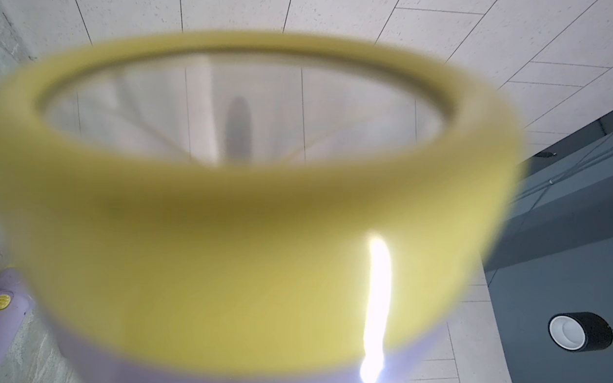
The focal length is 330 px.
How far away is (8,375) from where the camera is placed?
0.917ft

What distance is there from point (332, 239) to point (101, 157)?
0.062 meters

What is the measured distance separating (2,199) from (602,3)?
2.117 feet

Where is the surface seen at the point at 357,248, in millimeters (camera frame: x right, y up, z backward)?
(13, -15, -92)

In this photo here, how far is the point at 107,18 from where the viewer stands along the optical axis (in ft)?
1.220

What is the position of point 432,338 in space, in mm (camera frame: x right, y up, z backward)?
(286, -328, -828)

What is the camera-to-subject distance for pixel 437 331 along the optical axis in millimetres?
839

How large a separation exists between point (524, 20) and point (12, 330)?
2.213 feet

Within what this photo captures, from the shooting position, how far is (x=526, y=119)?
70.5 cm

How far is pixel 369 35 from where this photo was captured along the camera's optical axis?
47.7 cm

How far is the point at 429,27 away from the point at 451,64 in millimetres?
81

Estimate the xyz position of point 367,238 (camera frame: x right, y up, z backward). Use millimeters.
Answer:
(16, -13, -100)

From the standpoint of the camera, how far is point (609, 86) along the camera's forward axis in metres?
0.655

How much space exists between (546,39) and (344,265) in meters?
0.587

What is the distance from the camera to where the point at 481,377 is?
0.834 meters

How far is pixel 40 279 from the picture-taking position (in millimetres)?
75

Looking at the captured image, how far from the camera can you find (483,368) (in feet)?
2.773
